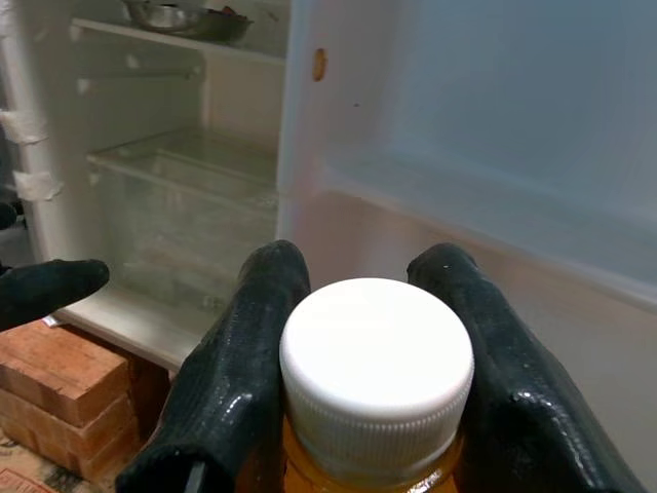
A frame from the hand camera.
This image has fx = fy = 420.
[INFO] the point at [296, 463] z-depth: 0.06 meters
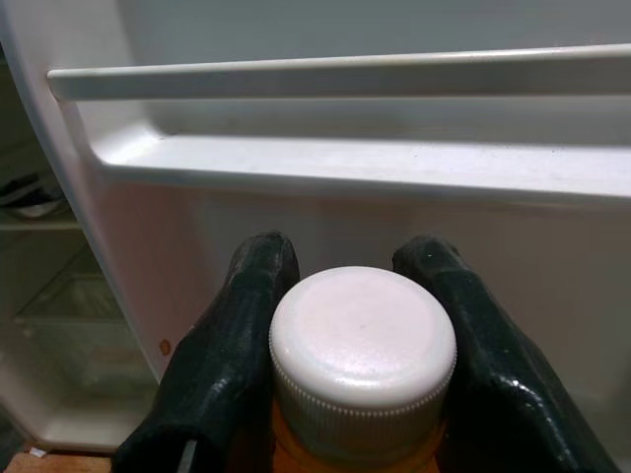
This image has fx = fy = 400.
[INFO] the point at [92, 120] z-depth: 0.21 meters
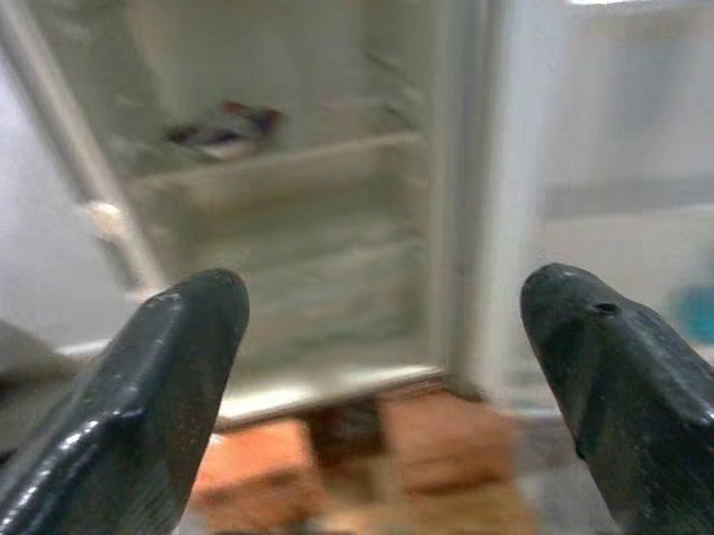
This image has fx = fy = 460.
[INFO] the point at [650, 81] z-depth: 0.40 meters
